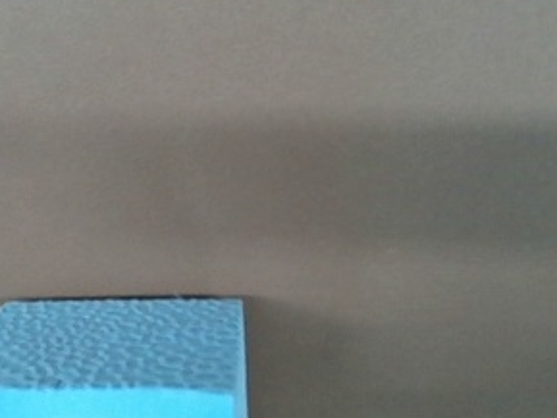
[INFO] the spot at pixel (62, 22) depth value (inches): 6.7
[INFO] the spot at pixel (278, 0) depth value (inches): 6.9
[INFO] the spot at pixel (120, 318) depth value (inches): 6.7
[INFO] the spot at pixel (128, 255) depth value (inches): 7.3
[INFO] the spot at pixel (255, 12) depth value (inches): 6.9
